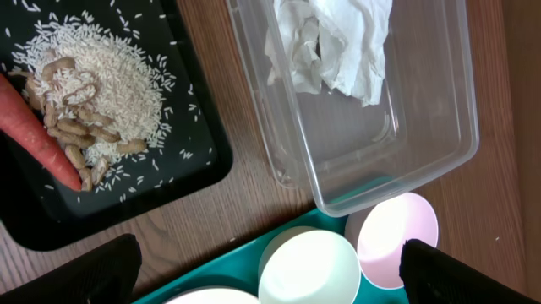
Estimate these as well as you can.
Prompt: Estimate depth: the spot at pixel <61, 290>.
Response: 0.061 metres.

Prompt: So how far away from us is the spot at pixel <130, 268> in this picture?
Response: 0.089 metres.

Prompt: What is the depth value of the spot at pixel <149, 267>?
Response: 0.286 metres.

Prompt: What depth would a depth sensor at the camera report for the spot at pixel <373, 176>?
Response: 0.359 metres.

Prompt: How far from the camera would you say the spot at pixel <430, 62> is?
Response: 0.291 metres.

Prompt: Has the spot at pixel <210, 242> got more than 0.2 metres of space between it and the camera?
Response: Yes.

